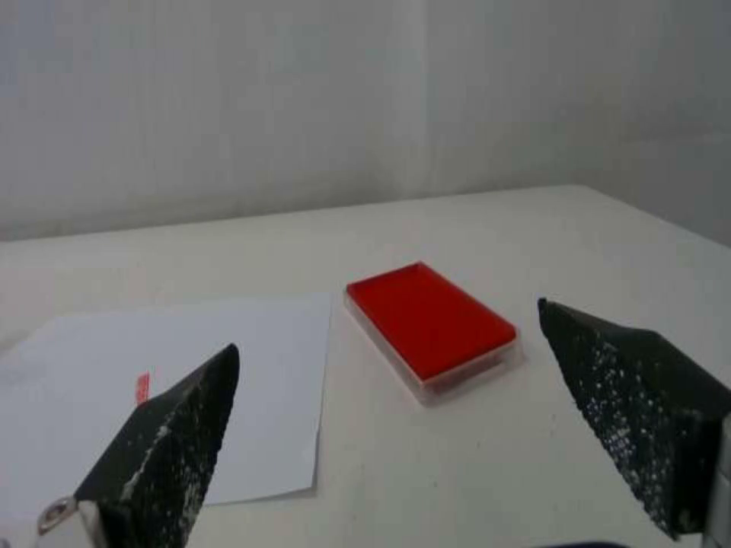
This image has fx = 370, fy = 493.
Operator: Check which of the spot at pixel 503,425 and the spot at pixel 366,323 is farther from the camera.
Robot: The spot at pixel 366,323
Operator: Check which of the spot at pixel 730,278 and the spot at pixel 397,24 is farther from the camera.
Robot: The spot at pixel 397,24
Operator: Check which of the spot at pixel 517,389 and the spot at pixel 604,35 is farther from the camera.
Robot: The spot at pixel 604,35
Operator: The spot at pixel 366,323 and the spot at pixel 517,389: distance?
Robot: 12.4cm
Operator: Estimate the true distance between the spot at pixel 503,425 and the spot at pixel 397,24.
Robot: 48.0cm
Operator: Give me the depth of the spot at pixel 236,204.
Robot: 61.6cm
Operator: dist the spot at pixel 604,35 to the spot at pixel 730,278?
Robot: 37.7cm
